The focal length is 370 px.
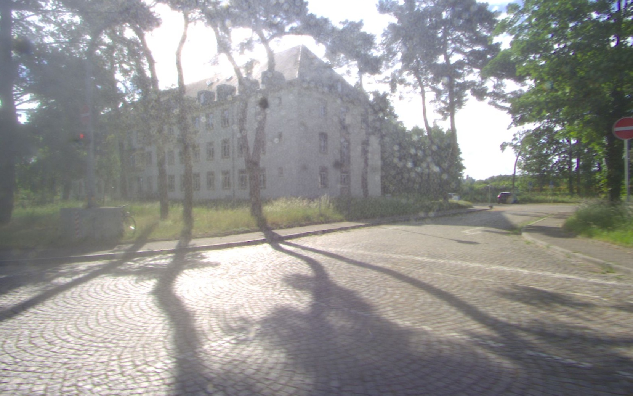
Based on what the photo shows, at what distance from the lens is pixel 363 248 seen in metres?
10.4

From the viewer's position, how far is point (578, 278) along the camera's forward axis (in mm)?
7048

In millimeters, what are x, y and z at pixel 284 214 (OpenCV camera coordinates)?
(-1492, 742, 17124)

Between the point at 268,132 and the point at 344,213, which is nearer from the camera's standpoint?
the point at 344,213

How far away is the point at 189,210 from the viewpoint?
1923 centimetres

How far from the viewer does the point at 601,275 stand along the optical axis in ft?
24.1

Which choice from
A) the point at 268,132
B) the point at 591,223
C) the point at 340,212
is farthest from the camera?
the point at 268,132

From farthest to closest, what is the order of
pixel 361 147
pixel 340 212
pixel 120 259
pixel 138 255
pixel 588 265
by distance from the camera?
pixel 361 147 → pixel 340 212 → pixel 138 255 → pixel 120 259 → pixel 588 265

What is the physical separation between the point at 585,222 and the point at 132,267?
576 inches

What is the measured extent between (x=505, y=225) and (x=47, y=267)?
729 inches

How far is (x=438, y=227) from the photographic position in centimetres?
1668

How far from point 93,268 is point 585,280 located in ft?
31.5

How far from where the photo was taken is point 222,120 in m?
44.0

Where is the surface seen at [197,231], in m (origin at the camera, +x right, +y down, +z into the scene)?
(-4.31, 1.17, 13.45)

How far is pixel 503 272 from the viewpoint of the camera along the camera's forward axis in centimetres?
740

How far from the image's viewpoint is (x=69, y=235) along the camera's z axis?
1123 centimetres

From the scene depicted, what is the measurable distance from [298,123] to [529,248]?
28472mm

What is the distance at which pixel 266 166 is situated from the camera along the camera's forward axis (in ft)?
130

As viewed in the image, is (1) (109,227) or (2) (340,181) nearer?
(1) (109,227)

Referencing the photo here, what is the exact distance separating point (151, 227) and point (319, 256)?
7526 mm

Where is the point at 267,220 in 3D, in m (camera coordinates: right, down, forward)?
(-2.11, 0.93, 16.06)

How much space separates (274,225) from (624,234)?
37.6 feet
